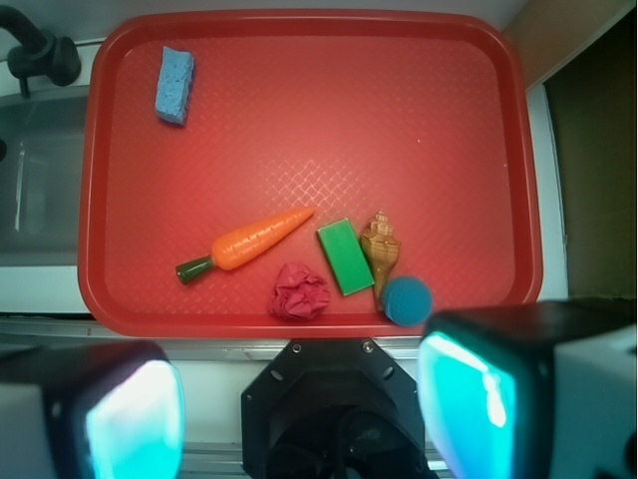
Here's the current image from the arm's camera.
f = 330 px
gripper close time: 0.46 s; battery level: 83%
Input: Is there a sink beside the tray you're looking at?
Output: Yes, on the left.
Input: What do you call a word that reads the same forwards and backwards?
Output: It's called a palindrome.
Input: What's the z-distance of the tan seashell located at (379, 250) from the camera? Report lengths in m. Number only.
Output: 0.280
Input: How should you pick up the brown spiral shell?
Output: Grip it gently around its wider part, since a shell could chip or crack if squeezed hard.
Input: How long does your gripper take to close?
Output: 0.46 s
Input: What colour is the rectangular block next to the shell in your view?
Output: The block is green.
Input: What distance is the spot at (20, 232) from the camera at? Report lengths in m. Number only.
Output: 0.295
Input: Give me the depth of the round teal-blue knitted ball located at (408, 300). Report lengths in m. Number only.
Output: 0.275
